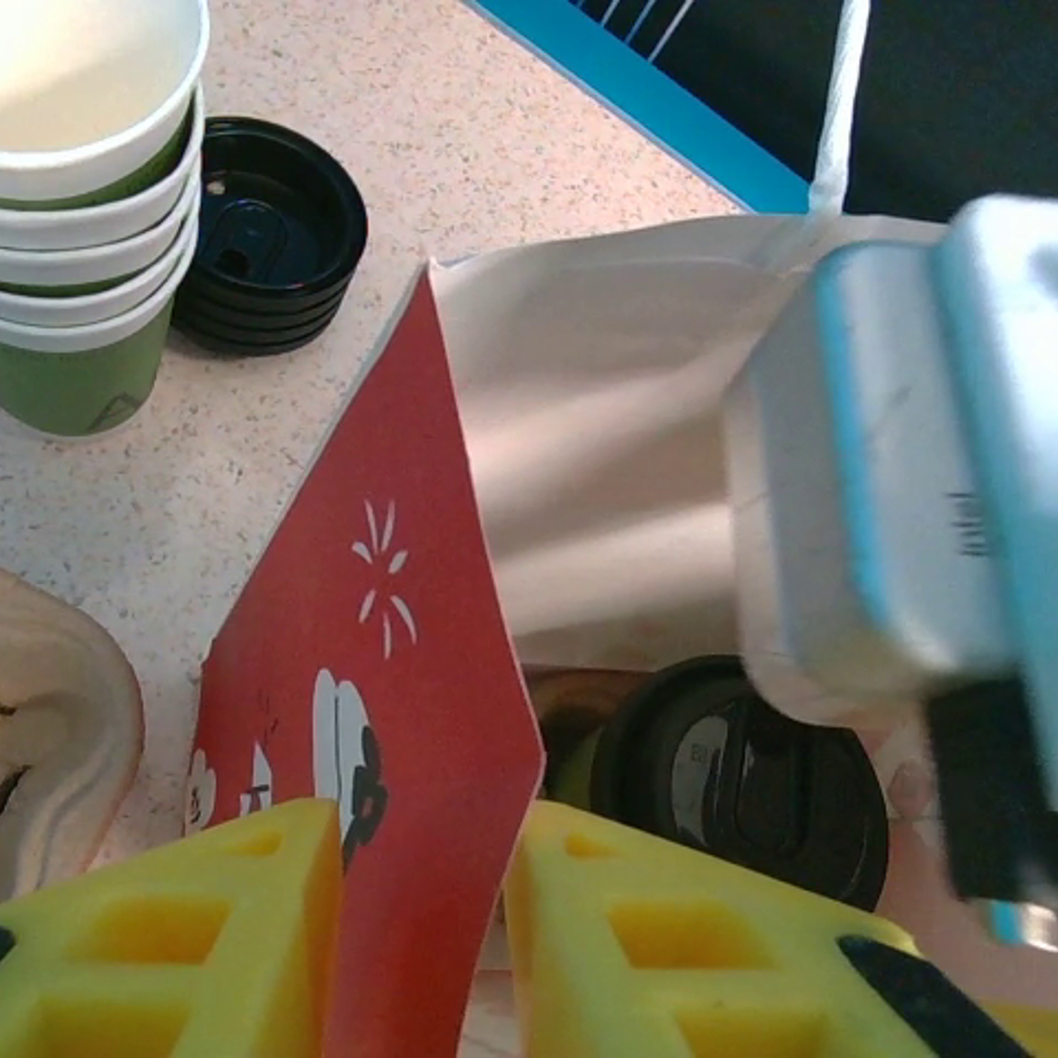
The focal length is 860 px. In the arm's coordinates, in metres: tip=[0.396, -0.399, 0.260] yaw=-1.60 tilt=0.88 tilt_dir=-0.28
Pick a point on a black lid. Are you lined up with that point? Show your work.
Black lid: at (702, 765)
Going straight down, the gripper lands at: (421, 843)
Offset right in the picture ~ 0.123 m
Offset up in the picture ~ 0.025 m
Picture right, in the arm's axes = (cos(yaw), sin(yaw)) = (cos(-1.60), sin(-1.60)) = (-0.029, -1.000)
Picture up, in the arm's axes = (-sin(yaw), cos(yaw)) = (1.000, -0.029)
Move = offset right * picture right + offset up * picture up = 0.123 * (-0.029, -1.000) + 0.025 * (1.000, -0.029) = (0.021, -0.124) m
New position = tip + move = (0.396, -0.399) + (0.021, -0.124) = (0.417, -0.523) m
Length of the move = sqrt(0.021**2 + (-0.124)**2) = 0.126 m
Lined up (within 0.02 m)? 0.126 >= 0.02, so no
